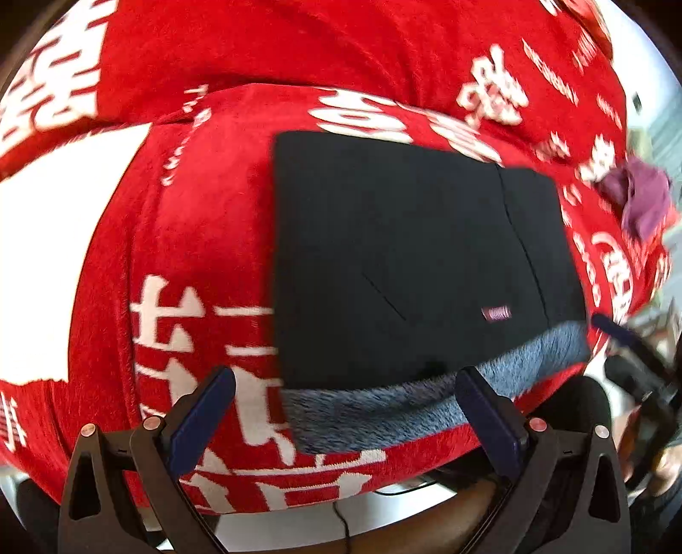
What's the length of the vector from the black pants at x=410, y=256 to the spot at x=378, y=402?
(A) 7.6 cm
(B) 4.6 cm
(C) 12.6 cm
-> (A) 7.6 cm
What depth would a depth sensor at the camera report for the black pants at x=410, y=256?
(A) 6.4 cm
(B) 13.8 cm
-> (B) 13.8 cm
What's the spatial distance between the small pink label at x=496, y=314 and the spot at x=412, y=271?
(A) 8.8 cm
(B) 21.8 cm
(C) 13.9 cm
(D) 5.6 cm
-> (D) 5.6 cm
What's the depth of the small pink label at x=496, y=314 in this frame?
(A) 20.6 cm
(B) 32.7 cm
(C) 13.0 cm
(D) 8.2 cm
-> (C) 13.0 cm
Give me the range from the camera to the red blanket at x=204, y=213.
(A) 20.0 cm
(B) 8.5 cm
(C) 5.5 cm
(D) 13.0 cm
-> (A) 20.0 cm
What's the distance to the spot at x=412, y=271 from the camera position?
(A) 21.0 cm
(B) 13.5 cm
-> (B) 13.5 cm
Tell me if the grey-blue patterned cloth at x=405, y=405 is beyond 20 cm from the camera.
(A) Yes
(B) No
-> (B) No
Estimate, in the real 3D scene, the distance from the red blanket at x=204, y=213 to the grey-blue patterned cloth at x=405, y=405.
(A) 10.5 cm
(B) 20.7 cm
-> (B) 20.7 cm
